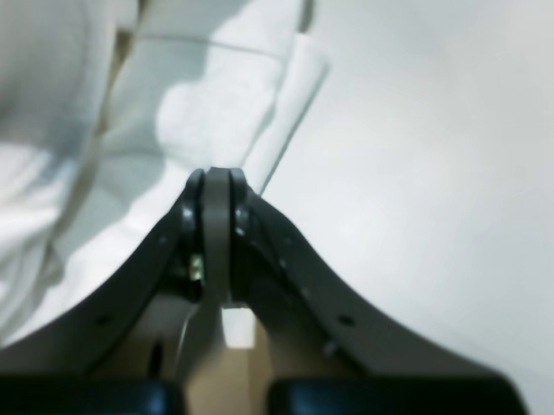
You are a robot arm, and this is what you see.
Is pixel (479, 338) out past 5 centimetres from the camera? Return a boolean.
True

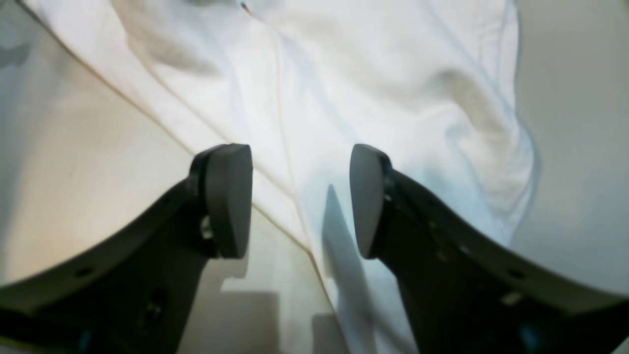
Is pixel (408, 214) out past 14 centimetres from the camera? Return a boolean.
False

